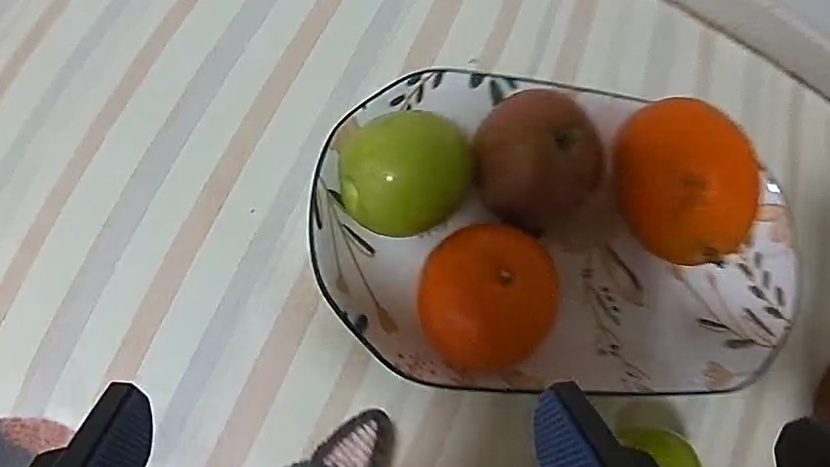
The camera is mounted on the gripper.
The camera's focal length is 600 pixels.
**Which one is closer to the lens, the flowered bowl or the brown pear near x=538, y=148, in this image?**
the brown pear

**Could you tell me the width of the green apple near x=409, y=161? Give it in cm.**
5.7 cm

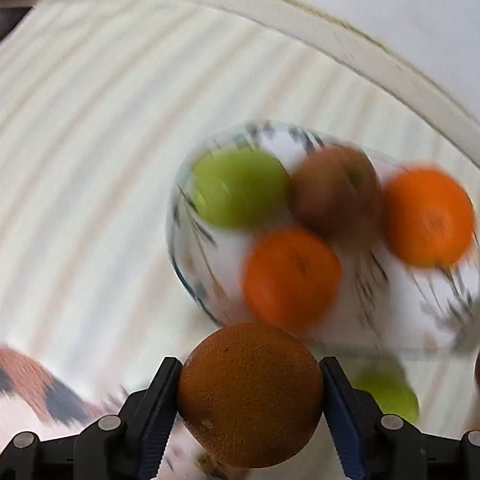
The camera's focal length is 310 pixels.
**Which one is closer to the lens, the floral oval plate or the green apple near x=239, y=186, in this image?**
the green apple

